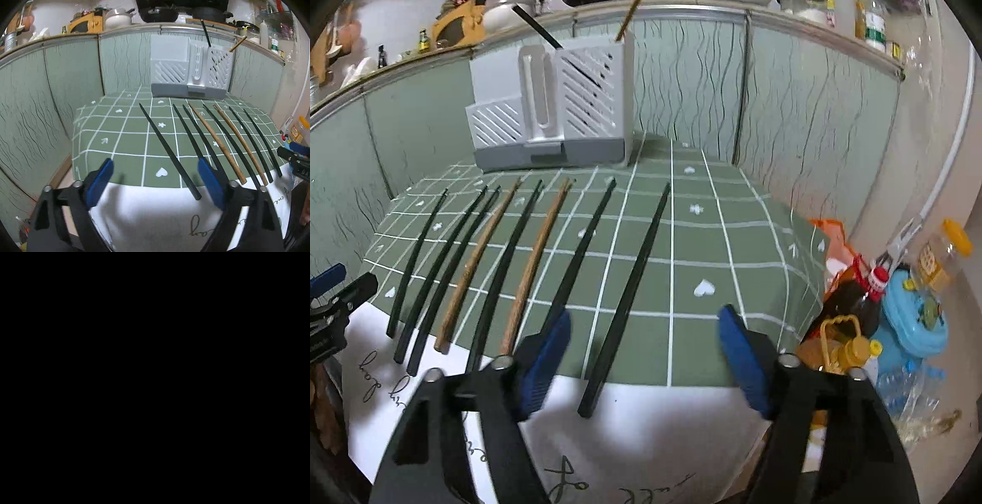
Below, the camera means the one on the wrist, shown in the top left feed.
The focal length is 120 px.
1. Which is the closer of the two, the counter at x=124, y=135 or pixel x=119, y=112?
Of the two, the counter at x=124, y=135 and pixel x=119, y=112, the one nearest the camera is the counter at x=124, y=135.
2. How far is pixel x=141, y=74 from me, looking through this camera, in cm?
Pixel x=141, y=74 appears at a camera distance of 71.4 centimetres.
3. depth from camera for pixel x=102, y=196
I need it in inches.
Pixel x=102, y=196 appears at a camera distance of 4.5 inches.
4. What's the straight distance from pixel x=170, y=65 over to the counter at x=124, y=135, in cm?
The actual distance between pixel x=170, y=65 and the counter at x=124, y=135 is close to 21.7 centimetres.
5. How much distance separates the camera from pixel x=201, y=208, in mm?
In this image, the depth of pixel x=201, y=208 is roughly 105 millimetres.
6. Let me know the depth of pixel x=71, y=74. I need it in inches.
Relative to the camera, pixel x=71, y=74 sits at a depth of 20.1 inches.
